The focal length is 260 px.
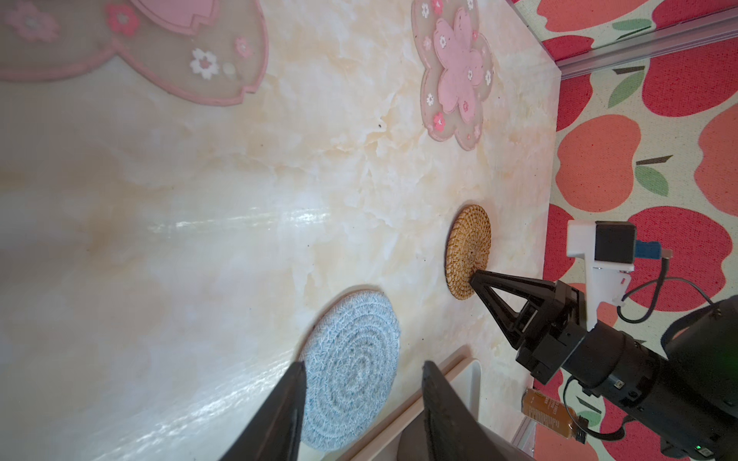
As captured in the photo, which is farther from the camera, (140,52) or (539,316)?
(539,316)

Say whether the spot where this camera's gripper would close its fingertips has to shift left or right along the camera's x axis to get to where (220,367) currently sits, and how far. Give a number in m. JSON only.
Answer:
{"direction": "left", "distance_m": 0.074}

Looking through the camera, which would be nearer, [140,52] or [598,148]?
[140,52]

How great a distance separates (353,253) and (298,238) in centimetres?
4.7

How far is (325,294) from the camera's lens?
17.7 centimetres

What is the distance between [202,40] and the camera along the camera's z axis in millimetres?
116

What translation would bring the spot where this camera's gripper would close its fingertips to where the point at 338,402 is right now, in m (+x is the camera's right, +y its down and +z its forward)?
(-0.018, 0.073, 0.100)

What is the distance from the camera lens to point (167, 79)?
0.109 meters

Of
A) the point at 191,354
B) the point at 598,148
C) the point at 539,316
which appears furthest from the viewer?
the point at 598,148

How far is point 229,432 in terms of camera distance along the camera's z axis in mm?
142

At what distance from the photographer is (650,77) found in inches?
19.16

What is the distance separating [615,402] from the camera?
0.747 ft

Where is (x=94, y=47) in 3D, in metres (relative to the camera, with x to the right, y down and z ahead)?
(-0.098, -0.061, 0.094)

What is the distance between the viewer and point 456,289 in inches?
11.58

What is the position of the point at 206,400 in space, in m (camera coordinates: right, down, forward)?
(-0.080, 0.084, 0.132)

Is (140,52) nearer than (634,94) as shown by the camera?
Yes

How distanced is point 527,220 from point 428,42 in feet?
1.224

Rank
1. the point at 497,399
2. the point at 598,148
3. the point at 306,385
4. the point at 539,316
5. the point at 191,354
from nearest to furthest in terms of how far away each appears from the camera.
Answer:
the point at 306,385 → the point at 191,354 → the point at 539,316 → the point at 497,399 → the point at 598,148

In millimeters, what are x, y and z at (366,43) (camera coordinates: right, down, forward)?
(2, -120, 180)

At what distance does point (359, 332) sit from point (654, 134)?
2.202 feet

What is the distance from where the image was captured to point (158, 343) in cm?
11.6

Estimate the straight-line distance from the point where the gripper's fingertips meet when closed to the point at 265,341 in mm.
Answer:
81

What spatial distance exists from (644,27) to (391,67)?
57.8 centimetres

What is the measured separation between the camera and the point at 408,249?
0.768 ft

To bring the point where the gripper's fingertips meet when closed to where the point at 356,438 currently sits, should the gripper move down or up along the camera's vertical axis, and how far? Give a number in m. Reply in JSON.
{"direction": "down", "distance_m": 0.112}

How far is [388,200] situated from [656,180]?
0.612 m

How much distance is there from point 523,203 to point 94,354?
0.521 meters
